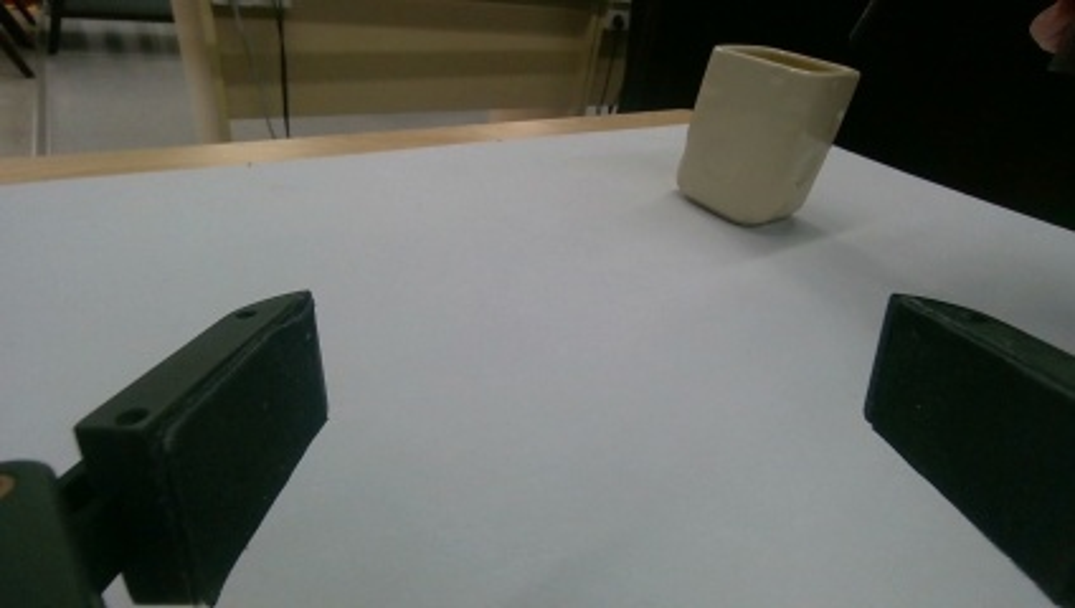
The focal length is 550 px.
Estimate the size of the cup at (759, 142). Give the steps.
True size: about 13.6 cm
Edges: (733, 221), (790, 50)
Size in the image = sqrt((790 - 733)^2 + (221 - 50)^2) = 180 px
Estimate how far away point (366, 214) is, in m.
0.330
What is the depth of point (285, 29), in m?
1.355
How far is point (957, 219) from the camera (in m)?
0.479
